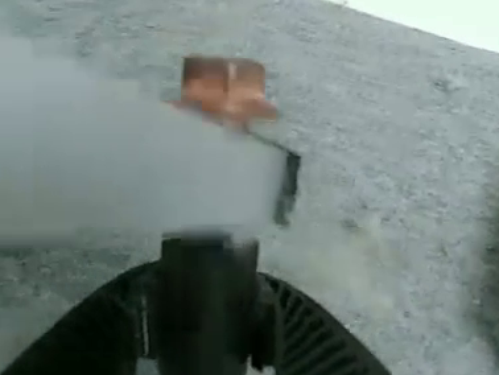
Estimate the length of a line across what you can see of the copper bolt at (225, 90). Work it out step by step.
True span ~ 1.4 cm
Opposite edges: (180, 83), (265, 97)
Span in pixels = sqrt((265 - 180)**2 + (97 - 83)**2) = 86 px
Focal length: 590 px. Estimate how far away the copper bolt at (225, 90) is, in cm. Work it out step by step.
Depth = focal length * true span / span in pixels = 590 * 1.4 / 86 = 9.6 cm
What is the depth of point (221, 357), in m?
0.113
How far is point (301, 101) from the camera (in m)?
0.382
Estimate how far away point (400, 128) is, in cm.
36.6
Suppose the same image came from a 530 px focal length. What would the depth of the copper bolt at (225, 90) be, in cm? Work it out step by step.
Depth = focal length * true span / span in pixels = 530 * 1.4 / 86 = 8.6 cm
